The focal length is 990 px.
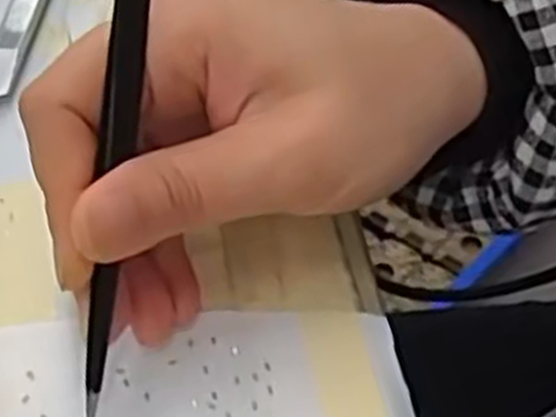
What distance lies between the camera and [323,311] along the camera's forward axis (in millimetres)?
266

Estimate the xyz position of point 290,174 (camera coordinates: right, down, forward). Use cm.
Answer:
(0.2, -0.8, 23.4)

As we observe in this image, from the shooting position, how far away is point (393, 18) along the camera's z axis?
0.262 meters

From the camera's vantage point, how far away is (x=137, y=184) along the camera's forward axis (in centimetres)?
22.1

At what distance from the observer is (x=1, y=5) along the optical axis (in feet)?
1.099

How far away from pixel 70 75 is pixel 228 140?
0.132 feet

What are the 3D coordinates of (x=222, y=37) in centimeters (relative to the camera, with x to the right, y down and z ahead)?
(-1.4, -4.0, 23.2)

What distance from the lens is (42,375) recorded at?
0.249m

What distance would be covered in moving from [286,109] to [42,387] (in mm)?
93

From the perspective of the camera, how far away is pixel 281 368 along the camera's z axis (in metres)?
0.253

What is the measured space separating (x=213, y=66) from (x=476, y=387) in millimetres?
332

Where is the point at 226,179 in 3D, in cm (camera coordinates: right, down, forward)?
(-1.2, -0.7, 22.9)

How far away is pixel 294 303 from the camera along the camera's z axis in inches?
10.51

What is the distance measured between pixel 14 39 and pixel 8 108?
1.13 inches

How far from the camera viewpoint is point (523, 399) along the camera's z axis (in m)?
0.519

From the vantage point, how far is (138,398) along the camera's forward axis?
247 mm
